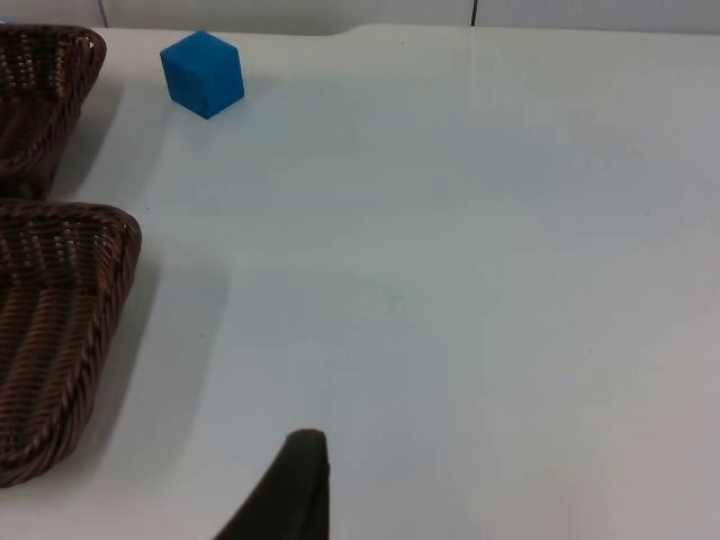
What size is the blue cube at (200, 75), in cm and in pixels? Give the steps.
Real size ≈ 7.2 cm
Edge pixels: (169, 91), (238, 57)
Size in pixels = √((238 - 169)² + (91 - 57)²) = 77 px
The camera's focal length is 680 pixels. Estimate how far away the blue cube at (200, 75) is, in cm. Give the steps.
Depth = focal length · real size / size in pixels = 680 · 7.2 / 77 = 63.6 cm
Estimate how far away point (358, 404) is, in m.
0.437
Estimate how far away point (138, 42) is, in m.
0.709
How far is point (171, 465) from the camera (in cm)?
41.1
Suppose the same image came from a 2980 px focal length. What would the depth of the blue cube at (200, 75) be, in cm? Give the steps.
Depth = focal length · real size / size in pixels = 2980 · 7.2 / 77 = 278.6 cm
